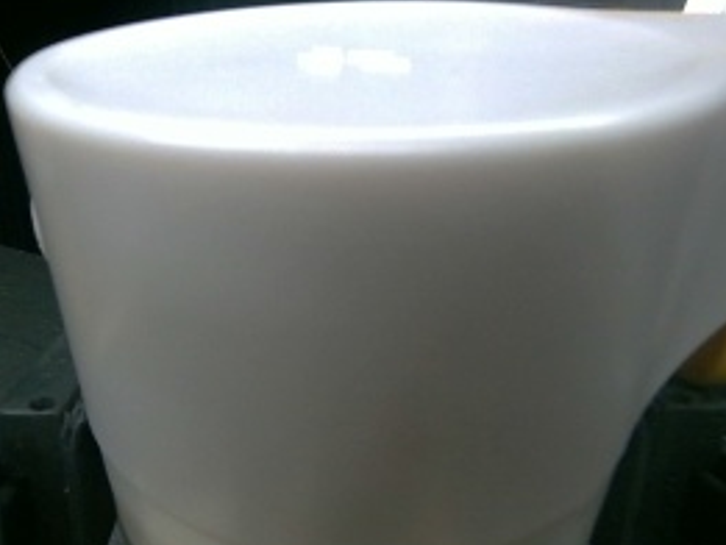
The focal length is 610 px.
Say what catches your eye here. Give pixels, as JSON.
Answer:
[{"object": "white-lidded jar", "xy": [354, 321]}]

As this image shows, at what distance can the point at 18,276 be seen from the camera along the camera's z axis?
0.27m

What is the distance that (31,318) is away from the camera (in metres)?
0.24

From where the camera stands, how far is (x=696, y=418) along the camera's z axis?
0.07 metres

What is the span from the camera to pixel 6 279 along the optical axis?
0.864 feet

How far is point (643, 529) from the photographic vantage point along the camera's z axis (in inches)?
3.02

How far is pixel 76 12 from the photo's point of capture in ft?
3.62

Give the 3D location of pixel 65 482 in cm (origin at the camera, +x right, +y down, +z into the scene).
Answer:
(-3.6, 2.5, 6.7)

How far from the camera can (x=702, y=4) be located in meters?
1.87

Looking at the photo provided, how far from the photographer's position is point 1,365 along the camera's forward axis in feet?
0.69
